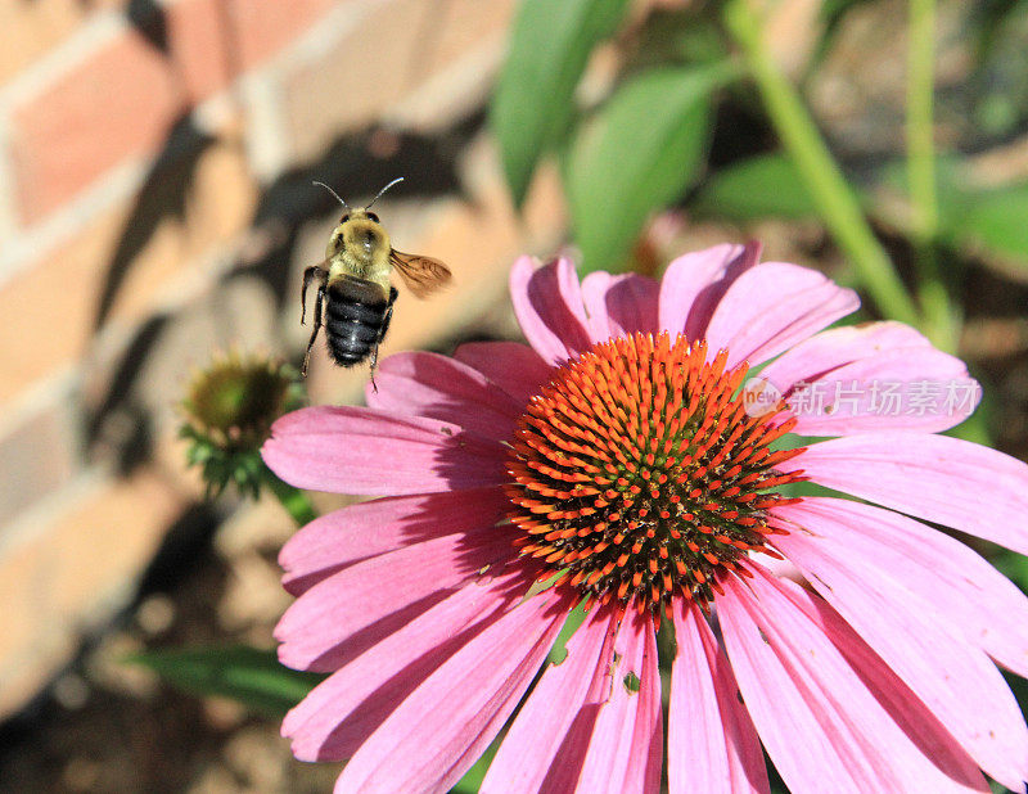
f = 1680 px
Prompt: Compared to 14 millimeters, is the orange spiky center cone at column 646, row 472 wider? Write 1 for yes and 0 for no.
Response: 1

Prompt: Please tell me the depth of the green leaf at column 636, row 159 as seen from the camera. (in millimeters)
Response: 265 millimeters

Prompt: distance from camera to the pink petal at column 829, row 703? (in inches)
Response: 6.3 inches

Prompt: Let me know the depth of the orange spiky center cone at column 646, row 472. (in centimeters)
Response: 17.3 centimeters

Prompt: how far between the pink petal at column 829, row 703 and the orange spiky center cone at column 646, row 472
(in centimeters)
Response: 3.0 centimeters

